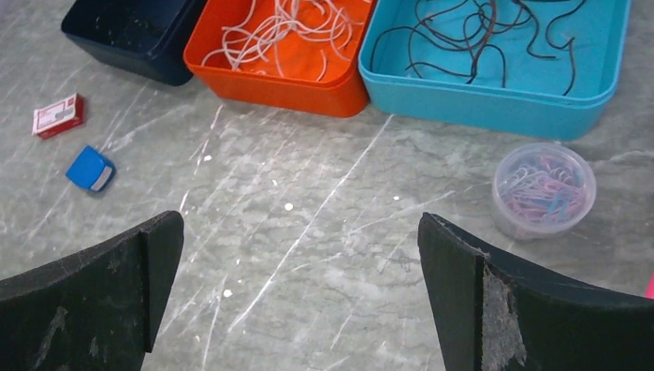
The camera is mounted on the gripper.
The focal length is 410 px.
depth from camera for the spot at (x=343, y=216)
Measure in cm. About 36 centimetres from the camera.
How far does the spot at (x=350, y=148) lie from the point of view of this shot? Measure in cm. Maybe 38 centimetres.
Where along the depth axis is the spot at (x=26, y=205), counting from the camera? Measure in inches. 19 inches or so.
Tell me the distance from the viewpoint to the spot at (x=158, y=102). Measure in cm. Depth: 47 centimetres.
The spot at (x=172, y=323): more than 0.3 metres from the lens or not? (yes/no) yes
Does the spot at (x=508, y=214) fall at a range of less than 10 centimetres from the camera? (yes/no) no
